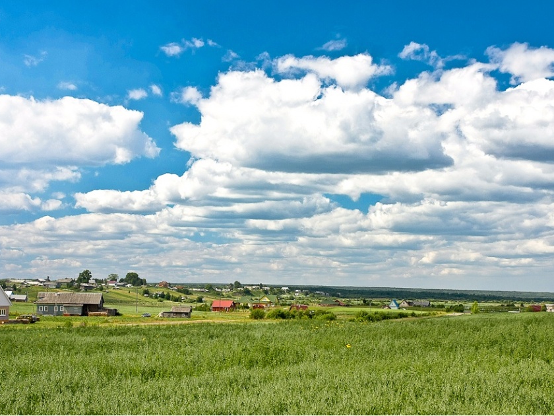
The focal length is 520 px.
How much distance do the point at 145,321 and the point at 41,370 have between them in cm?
5772

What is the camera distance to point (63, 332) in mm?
38203

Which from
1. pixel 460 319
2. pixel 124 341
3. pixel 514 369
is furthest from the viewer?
pixel 460 319

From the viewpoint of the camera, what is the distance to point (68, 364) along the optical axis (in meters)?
21.0

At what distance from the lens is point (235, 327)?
1674 inches

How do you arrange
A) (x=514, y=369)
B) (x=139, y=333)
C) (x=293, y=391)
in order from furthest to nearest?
(x=139, y=333), (x=514, y=369), (x=293, y=391)

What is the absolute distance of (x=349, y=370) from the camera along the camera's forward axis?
18181mm

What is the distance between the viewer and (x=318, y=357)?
2224cm

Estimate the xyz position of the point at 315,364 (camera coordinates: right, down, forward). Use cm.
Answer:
(146, 594, 1982)

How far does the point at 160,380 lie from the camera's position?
1772cm

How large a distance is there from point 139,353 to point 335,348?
9.15 meters

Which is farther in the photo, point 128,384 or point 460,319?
point 460,319

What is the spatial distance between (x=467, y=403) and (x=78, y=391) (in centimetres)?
1096

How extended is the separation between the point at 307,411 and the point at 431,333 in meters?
18.8

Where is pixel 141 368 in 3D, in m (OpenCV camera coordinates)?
(-5.26, 6.21, 20.05)

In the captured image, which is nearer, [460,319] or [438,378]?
[438,378]

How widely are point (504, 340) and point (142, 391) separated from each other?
719 inches

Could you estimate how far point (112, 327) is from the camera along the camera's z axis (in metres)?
43.9

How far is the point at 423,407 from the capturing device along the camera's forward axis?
41.5ft

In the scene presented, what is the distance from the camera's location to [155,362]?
21024mm

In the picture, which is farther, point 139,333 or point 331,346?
point 139,333

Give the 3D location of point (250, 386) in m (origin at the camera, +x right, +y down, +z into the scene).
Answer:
(-0.82, 5.46, 15.88)

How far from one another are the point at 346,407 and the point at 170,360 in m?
10.8
